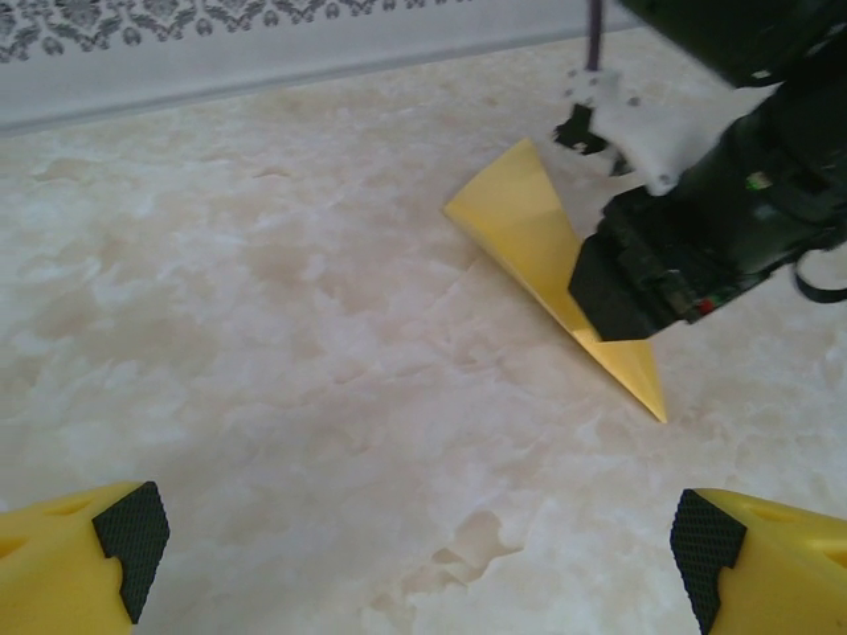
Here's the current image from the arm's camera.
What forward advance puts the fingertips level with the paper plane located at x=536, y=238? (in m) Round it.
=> Approx. 0.27 m.
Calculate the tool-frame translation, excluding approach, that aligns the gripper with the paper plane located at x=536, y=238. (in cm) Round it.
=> It's 8 cm to the right and 3 cm down in the gripper's frame.
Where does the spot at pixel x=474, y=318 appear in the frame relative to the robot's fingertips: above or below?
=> In the frame, the spot at pixel x=474, y=318 is above the robot's fingertips.
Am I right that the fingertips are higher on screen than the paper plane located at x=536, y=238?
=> No.
